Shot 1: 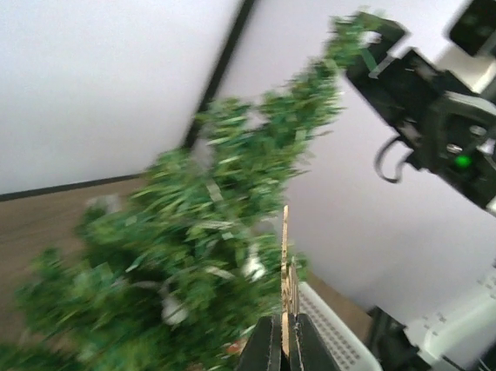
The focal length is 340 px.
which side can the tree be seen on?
left
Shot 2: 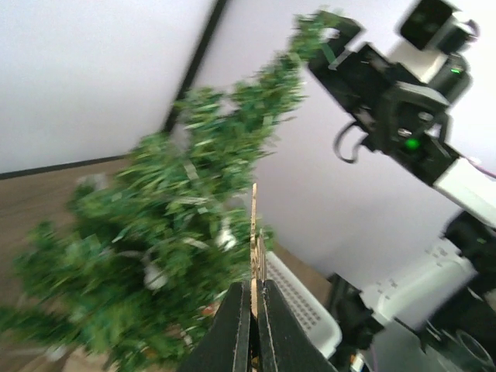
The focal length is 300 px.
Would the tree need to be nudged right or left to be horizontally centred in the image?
right
